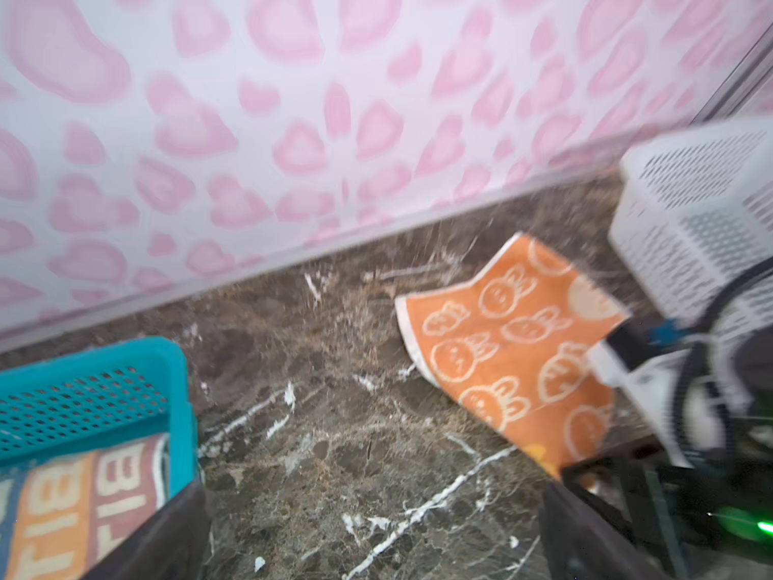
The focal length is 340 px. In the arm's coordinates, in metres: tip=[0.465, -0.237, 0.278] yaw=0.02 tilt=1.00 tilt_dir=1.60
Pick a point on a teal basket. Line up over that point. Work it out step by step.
Teal basket: pixel (105, 396)
Going straight down, the gripper lands at: (369, 518)
Offset right in the picture ≈ -0.242 m
Offset up in the picture ≈ 0.092 m
Picture right, in the arm's axes = (cos(yaw), sin(yaw)) = (cos(0.02), sin(0.02)) = (1.000, 0.020)
Picture up, in the arm's axes = (-sin(yaw), cos(yaw)) = (-0.020, 1.000)
Move = offset right · picture right + offset up · picture up = -0.242 · (1.000, 0.020) + 0.092 · (-0.020, 1.000) = (-0.244, 0.087) m
Goal = tip + move = (0.465, -0.237) + (-0.244, 0.087) = (0.221, -0.150) m
Length of the move = √((-0.244)² + 0.087²) = 0.259 m
Lined up before moving (within 0.02 m)? 0.259 ≥ 0.02, so no
